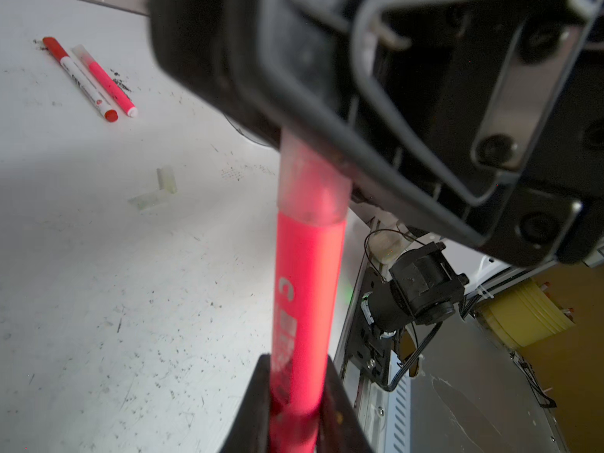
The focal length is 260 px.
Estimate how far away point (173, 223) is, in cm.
31.9
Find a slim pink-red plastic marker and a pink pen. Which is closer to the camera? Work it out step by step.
Slim pink-red plastic marker: pixel (298, 379), depth ≈ 6.2 cm
Pink pen: pixel (102, 77), depth ≈ 37.8 cm
Comparison: 6.2 < 37.8
Closer: slim pink-red plastic marker
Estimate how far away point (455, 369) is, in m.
0.48
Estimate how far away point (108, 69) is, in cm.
41.5
